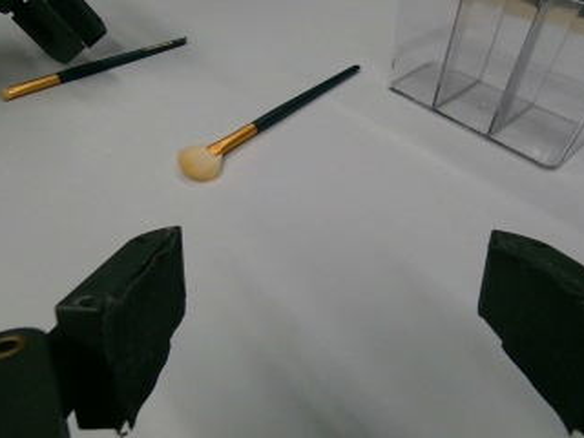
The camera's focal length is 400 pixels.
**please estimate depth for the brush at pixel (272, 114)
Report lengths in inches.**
approximately 10.4in

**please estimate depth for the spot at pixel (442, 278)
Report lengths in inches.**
approximately 7.2in

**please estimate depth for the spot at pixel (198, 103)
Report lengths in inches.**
approximately 11.4in

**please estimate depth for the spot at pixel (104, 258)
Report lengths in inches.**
approximately 7.8in

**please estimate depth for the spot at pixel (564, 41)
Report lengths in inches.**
approximately 7.4in

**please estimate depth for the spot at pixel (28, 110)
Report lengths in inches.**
approximately 11.6in

